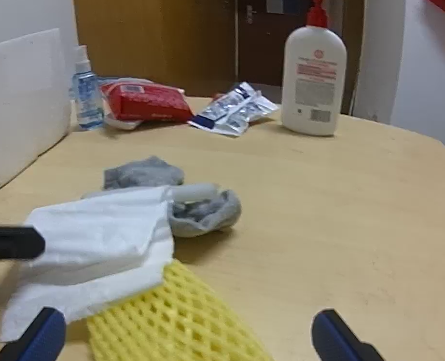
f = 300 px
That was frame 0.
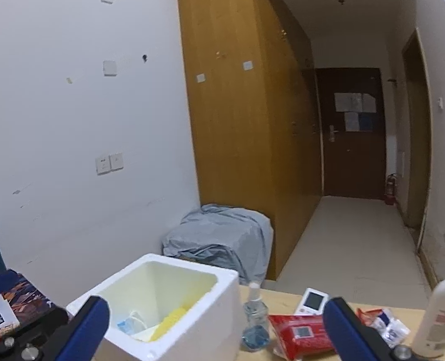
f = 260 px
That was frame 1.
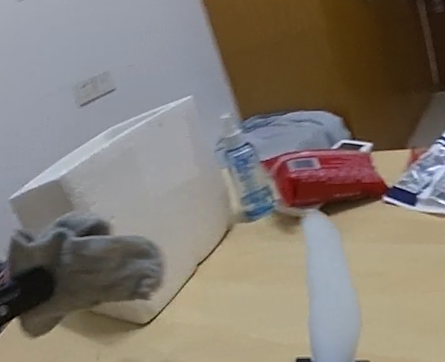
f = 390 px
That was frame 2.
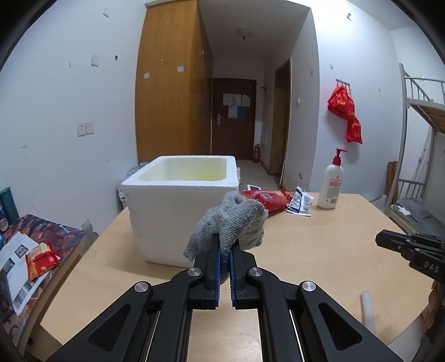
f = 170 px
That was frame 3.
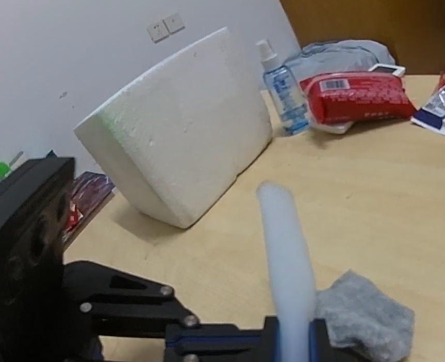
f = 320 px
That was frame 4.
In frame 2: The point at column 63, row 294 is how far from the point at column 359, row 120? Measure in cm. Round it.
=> 176 cm
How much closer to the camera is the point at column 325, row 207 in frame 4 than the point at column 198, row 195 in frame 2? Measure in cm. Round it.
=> 15 cm
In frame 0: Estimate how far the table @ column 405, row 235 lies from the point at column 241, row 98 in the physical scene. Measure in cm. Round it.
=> 30 cm
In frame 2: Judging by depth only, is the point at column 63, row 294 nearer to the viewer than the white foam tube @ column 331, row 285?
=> no
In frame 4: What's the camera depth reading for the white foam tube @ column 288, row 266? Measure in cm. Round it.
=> 12 cm
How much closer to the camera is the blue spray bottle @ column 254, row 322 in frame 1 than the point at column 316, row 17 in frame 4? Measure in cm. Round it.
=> 123 cm
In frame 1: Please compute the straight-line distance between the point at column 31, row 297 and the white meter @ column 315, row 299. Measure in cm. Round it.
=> 75 cm
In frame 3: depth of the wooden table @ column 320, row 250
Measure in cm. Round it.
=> 32 cm
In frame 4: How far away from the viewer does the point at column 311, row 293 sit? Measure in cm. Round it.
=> 11 cm
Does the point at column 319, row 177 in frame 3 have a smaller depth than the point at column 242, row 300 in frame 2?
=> no
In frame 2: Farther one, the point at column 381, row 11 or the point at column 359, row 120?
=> the point at column 381, row 11
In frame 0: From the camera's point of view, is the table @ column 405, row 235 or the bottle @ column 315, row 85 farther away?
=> the bottle
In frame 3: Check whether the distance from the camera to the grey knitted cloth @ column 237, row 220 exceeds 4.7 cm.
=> yes
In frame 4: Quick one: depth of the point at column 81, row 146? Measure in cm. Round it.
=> 115 cm
